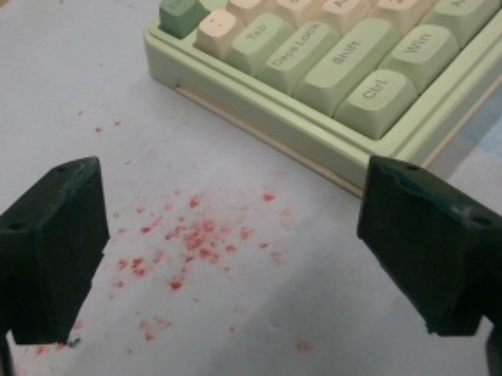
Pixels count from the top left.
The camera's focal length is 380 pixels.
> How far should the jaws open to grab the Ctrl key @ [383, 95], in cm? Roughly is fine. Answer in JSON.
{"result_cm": 2}
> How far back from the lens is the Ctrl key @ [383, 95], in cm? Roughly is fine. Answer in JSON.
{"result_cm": 12}
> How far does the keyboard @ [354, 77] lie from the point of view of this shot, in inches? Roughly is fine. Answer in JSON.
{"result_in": 5}
